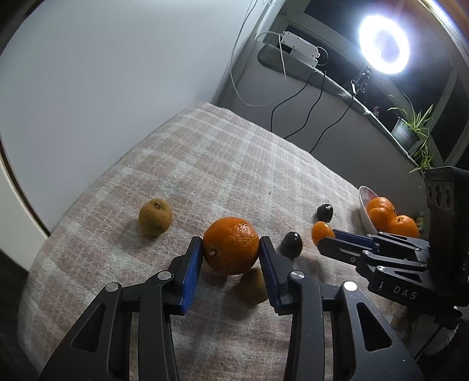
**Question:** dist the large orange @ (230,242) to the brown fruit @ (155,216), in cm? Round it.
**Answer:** 5

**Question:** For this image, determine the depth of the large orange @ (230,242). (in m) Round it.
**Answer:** 0.10

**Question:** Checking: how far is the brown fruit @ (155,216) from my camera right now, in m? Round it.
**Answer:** 0.11

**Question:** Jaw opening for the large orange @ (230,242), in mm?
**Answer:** 35

